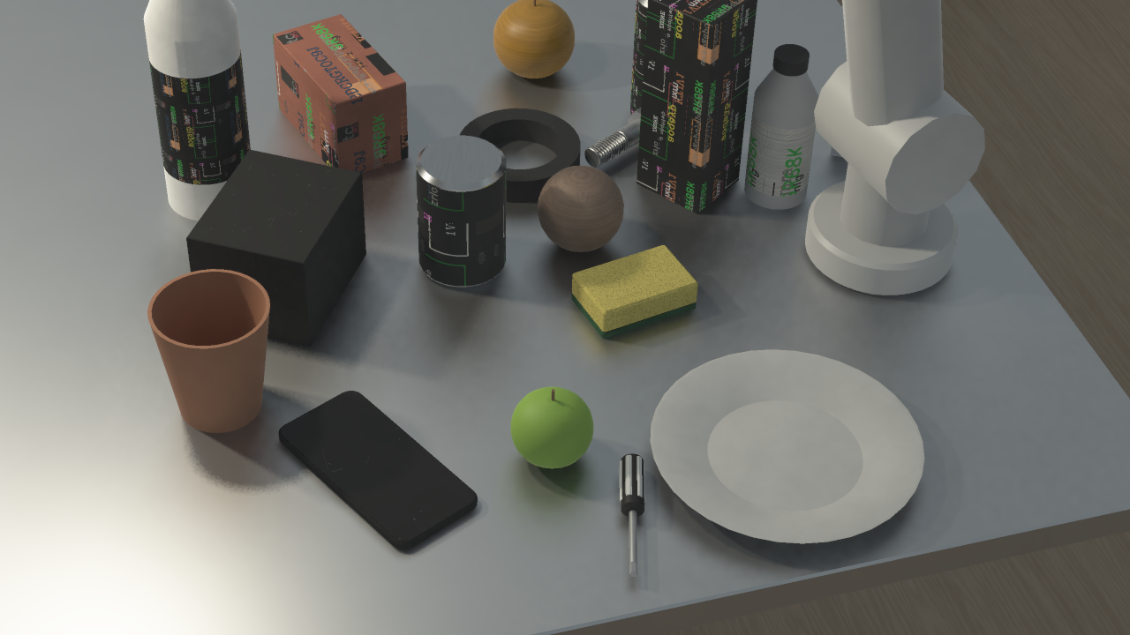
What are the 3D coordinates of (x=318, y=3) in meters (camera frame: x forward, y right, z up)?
(1.988, -0.248, 0.317)

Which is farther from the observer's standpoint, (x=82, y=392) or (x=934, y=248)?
(x=934, y=248)

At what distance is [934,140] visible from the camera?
1574 millimetres

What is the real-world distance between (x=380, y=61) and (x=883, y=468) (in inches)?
23.40

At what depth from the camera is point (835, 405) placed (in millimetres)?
1555

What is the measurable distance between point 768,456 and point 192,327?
1.499 ft

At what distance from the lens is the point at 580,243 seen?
1.667 metres

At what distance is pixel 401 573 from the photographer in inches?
56.00

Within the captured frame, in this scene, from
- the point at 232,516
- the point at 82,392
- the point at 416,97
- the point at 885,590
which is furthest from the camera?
the point at 885,590

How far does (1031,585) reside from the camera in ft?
7.649

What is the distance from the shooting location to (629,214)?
174.2 centimetres

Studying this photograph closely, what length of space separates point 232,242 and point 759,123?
0.468m

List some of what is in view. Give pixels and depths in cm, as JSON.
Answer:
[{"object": "box", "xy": [286, 237], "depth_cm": 156.6}, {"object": "ball", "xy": [580, 208], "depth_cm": 165.0}]

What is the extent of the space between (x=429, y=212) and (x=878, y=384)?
0.389 m

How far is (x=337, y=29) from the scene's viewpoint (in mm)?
1801

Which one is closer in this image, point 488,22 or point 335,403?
point 335,403

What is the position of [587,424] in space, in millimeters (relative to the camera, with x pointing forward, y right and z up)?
(1481, 17, -80)

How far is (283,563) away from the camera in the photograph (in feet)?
4.682
